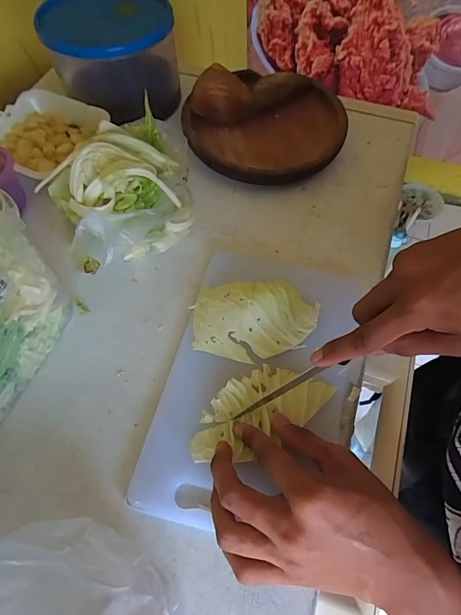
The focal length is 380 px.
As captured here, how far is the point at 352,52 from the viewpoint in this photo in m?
1.321

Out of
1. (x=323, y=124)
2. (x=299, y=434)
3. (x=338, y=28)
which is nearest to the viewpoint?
(x=299, y=434)

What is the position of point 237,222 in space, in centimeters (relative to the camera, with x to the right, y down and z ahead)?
(0.9, -9.0, 41.1)

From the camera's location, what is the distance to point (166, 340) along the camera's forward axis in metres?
0.348

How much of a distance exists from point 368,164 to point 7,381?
43.7cm

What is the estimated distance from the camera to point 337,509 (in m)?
0.215

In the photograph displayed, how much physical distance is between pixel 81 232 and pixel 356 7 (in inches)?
52.90

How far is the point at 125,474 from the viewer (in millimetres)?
291

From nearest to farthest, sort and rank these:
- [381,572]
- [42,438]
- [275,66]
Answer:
[381,572] < [42,438] < [275,66]

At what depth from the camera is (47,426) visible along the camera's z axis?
31.2 cm

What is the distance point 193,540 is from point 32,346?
0.656ft

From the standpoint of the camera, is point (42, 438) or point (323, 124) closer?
point (42, 438)

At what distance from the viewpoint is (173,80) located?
495 mm

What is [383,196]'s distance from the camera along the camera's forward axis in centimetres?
43.0

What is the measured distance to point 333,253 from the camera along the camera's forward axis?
39.1 cm

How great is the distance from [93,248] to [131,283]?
0.170ft

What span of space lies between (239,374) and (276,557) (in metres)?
0.139

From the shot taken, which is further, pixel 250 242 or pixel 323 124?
pixel 323 124

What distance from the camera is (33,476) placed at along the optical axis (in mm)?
294

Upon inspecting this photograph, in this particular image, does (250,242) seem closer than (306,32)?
Yes

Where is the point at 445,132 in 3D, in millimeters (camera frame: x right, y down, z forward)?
(804, -649, 1395)

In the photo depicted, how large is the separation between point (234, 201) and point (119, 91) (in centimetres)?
21.2

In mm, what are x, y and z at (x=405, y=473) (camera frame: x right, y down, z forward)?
(174, 164, 356)
